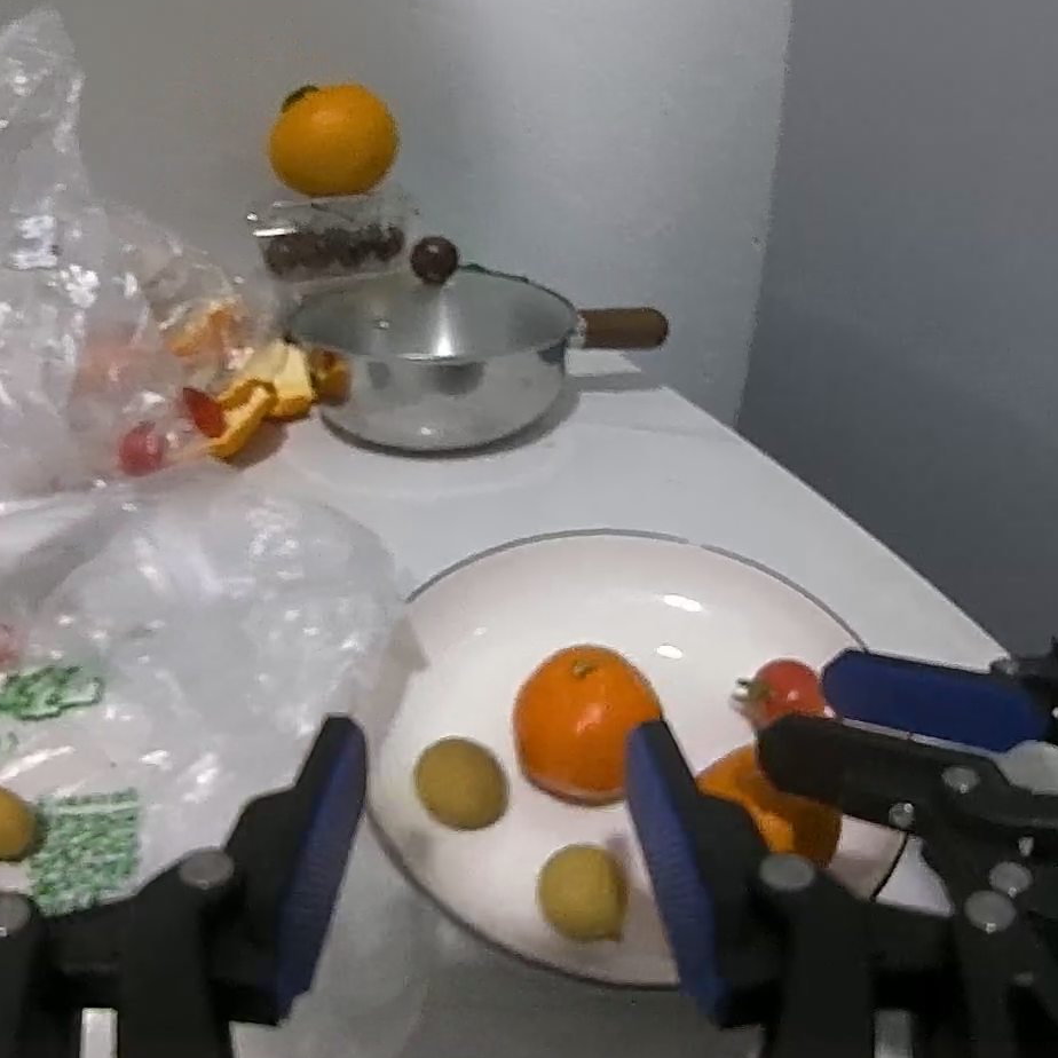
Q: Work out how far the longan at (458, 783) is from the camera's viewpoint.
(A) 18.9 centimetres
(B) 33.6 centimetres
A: A
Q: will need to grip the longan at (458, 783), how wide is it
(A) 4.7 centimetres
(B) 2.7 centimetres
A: B
